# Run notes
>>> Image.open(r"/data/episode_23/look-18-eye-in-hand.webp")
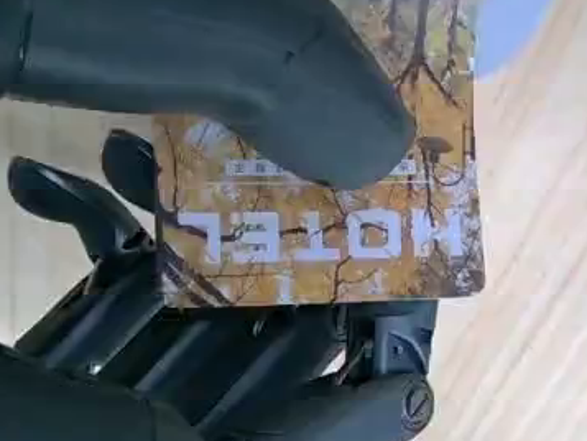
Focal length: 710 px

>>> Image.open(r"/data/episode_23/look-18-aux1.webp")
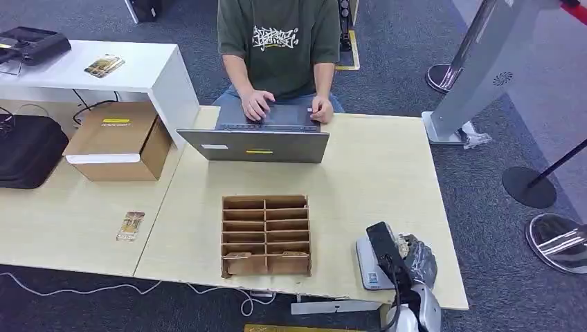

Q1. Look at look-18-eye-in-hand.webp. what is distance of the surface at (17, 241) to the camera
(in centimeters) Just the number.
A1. 19.7

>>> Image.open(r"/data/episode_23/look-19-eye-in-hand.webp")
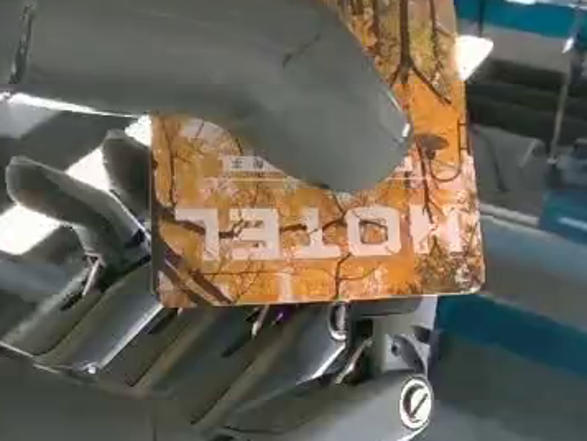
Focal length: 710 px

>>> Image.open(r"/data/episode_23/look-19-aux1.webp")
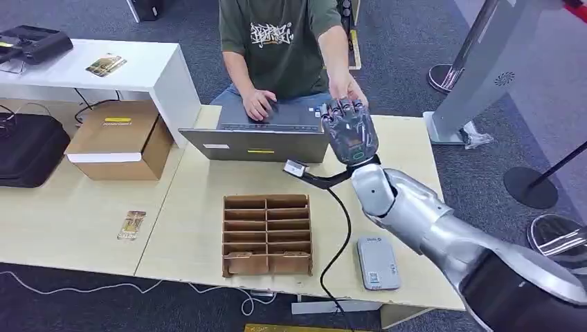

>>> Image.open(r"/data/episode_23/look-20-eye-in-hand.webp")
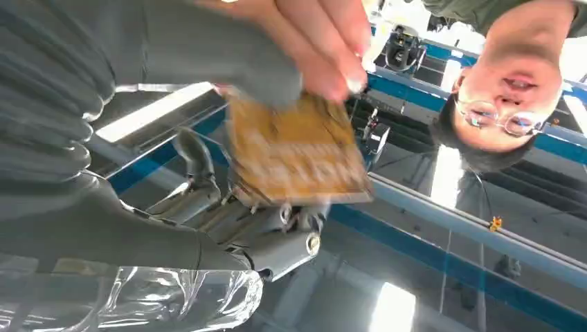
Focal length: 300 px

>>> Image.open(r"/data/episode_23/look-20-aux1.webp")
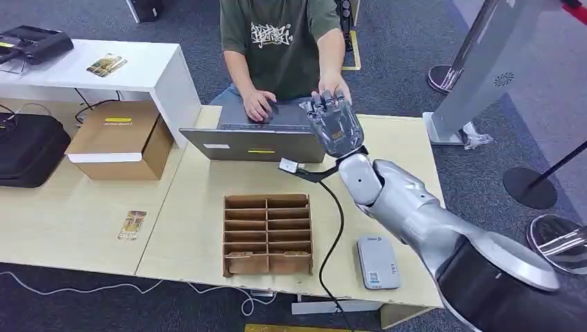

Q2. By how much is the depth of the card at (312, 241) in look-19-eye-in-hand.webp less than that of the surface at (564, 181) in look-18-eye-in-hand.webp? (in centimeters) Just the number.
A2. 6.5

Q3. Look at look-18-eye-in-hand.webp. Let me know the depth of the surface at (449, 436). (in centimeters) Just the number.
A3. 24.3

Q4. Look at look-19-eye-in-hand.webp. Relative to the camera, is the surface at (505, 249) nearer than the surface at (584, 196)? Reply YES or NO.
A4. NO

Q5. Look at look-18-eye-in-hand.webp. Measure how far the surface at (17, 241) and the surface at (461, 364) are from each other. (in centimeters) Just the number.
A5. 13.5

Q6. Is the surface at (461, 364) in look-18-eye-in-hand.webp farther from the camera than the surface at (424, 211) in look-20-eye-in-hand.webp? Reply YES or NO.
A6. NO

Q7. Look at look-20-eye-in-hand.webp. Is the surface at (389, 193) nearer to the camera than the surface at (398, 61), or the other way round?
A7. surface at (398, 61)

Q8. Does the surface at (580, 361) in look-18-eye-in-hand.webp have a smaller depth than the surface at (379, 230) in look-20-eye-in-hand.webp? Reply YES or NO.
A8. YES

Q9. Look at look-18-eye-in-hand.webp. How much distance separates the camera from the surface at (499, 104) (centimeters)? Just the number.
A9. 17.0

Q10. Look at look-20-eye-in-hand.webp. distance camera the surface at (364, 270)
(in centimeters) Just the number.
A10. 222.6

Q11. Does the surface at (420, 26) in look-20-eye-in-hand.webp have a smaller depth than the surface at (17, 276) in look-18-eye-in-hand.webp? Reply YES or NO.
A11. NO

